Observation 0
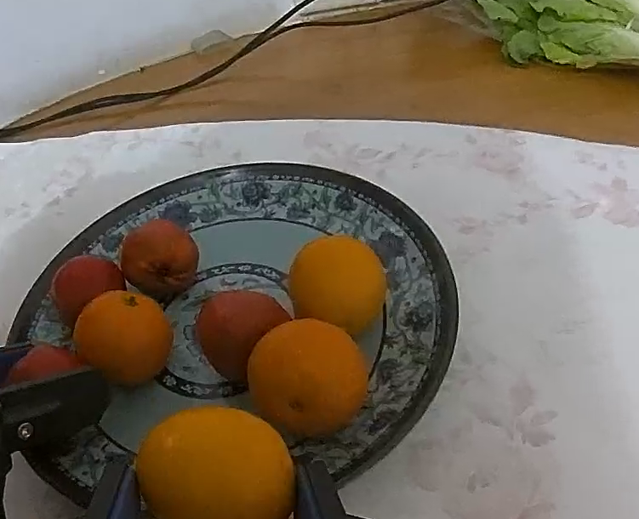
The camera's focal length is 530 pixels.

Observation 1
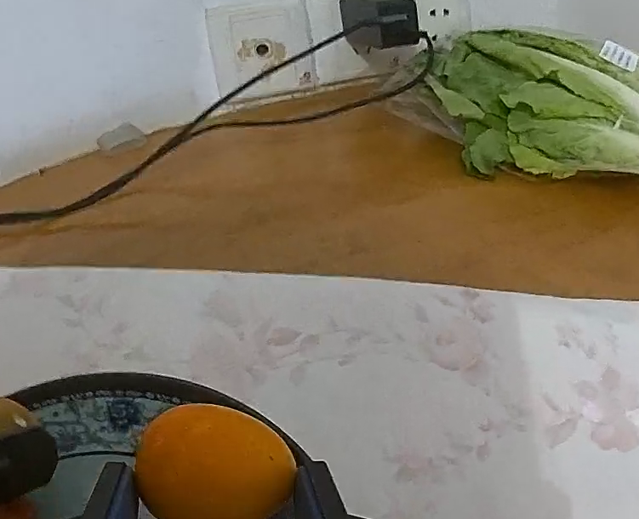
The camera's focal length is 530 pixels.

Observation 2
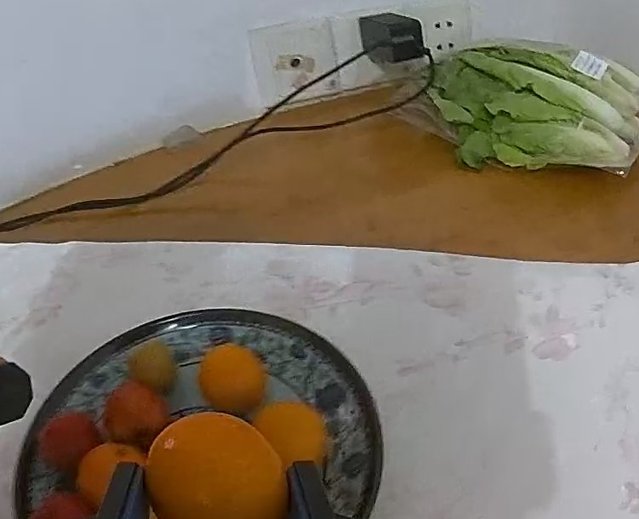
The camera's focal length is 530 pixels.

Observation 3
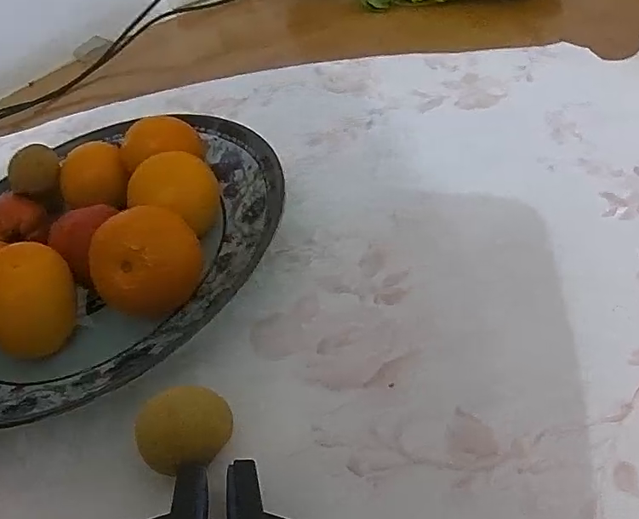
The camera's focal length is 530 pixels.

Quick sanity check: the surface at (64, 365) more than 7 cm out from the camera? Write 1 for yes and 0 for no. 1
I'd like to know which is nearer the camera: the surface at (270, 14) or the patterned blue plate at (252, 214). Should be the patterned blue plate at (252, 214).
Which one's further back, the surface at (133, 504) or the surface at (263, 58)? The surface at (263, 58).
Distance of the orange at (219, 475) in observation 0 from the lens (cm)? Depth: 10.3 cm.
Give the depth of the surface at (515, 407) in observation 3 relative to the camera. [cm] That's 13.0 cm.
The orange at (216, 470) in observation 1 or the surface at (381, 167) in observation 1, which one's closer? The nearer one is the orange at (216, 470) in observation 1.
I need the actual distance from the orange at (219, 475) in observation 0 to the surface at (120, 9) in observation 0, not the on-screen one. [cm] The distance is about 46.9 cm.
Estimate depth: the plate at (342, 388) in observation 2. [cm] Estimated at 24.4 cm.
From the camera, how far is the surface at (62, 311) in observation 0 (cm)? Approximately 18.7 cm.
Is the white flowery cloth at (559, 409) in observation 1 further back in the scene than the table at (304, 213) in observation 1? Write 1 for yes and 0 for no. 0
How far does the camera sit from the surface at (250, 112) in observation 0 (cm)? Roughly 35.5 cm.
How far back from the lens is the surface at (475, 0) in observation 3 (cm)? Maybe 39.6 cm.
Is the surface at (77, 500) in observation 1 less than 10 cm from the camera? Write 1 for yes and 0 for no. 0
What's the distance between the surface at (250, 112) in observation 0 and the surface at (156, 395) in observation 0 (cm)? It comes to 23.4 cm.
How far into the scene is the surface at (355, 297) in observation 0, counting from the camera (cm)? 17.2 cm or so.
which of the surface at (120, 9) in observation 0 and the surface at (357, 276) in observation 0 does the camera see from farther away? Probably the surface at (120, 9) in observation 0.
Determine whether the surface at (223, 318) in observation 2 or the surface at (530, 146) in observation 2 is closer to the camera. That's the surface at (223, 318) in observation 2.
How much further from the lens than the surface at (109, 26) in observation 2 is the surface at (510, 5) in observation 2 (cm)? Looks like 14.3 cm.
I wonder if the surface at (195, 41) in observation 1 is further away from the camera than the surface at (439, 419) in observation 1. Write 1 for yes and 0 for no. 1
